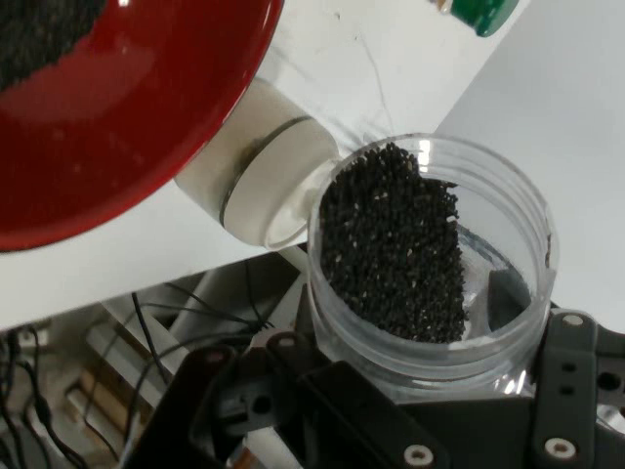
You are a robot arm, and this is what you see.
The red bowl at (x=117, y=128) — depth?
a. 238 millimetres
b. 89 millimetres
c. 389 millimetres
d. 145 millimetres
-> a
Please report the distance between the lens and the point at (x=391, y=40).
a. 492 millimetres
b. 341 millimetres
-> a
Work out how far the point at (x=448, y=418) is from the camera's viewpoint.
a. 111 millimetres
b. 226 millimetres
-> a
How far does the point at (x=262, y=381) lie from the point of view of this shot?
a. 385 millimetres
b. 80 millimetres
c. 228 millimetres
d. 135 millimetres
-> d
